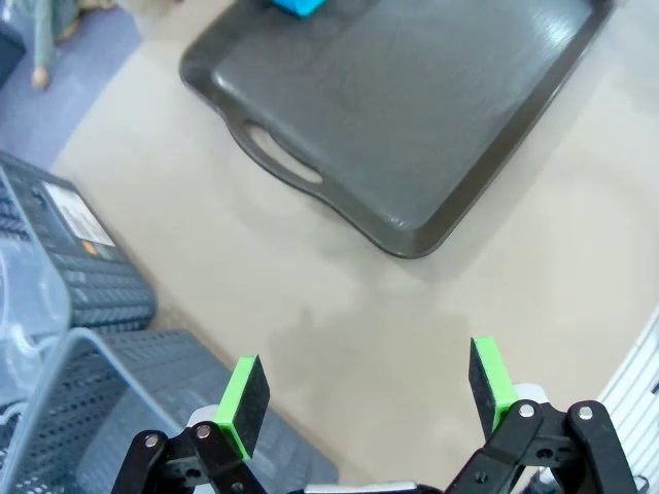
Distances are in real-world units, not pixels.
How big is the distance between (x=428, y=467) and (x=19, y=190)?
0.414 m

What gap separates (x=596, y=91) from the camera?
277mm

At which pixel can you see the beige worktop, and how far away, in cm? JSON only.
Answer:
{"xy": [309, 258], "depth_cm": 30.5}

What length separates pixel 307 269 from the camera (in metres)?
0.305

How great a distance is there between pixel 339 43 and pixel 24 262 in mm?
339

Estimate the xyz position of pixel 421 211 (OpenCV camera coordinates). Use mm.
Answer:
(71, -33, 291)

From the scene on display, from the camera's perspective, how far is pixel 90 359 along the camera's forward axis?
22.1 centimetres

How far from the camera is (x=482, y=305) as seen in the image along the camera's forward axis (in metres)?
0.285

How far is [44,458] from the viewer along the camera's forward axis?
0.238 metres

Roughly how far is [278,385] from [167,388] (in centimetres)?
11.5

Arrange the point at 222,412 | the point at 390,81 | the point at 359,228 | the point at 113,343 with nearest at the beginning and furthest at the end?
the point at 222,412 → the point at 113,343 → the point at 359,228 → the point at 390,81

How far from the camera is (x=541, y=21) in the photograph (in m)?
0.283

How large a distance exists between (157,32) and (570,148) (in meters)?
0.446

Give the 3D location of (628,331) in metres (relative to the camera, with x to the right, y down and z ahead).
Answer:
(0.275, 0.073, 0.264)

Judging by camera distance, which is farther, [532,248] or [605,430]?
[532,248]

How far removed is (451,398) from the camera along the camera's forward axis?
28.4cm

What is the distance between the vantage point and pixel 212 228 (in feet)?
1.042

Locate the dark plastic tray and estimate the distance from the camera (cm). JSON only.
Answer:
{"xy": [411, 113], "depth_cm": 29.5}

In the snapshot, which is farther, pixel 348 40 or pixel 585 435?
pixel 348 40
